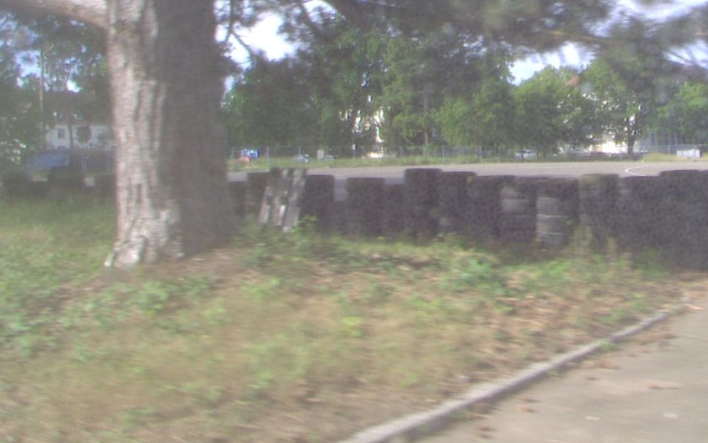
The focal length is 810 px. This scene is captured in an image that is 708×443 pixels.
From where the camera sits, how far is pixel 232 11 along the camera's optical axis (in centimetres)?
1292

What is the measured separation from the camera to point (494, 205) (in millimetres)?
12138

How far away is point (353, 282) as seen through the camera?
6666mm

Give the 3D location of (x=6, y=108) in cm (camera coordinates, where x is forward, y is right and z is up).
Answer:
(2008, -767, 251)

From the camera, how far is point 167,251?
728cm

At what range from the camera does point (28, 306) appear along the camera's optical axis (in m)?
6.66

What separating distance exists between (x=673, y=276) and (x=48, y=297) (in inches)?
235

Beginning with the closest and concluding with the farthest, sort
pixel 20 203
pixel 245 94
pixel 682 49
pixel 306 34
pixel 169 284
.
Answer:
pixel 682 49 < pixel 169 284 < pixel 306 34 < pixel 245 94 < pixel 20 203

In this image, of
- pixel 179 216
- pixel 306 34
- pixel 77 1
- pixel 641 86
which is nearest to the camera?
pixel 179 216

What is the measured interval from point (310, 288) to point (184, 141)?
1.84m

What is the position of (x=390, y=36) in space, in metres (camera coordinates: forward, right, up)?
(13.13, 0.59, 2.90)

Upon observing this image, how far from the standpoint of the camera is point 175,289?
6606mm

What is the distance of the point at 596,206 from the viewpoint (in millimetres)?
10877

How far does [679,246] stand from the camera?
8919mm

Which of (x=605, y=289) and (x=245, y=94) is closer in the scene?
(x=605, y=289)

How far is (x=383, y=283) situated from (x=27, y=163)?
627 inches

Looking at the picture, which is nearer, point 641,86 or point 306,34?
point 641,86

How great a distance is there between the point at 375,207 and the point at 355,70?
227 cm

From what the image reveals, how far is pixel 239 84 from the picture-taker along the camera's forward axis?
14.6 m

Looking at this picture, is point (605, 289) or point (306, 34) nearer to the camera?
point (605, 289)

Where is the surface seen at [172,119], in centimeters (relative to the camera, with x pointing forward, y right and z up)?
(734, -152, 85)

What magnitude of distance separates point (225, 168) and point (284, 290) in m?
1.76

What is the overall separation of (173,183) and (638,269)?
5.07 meters
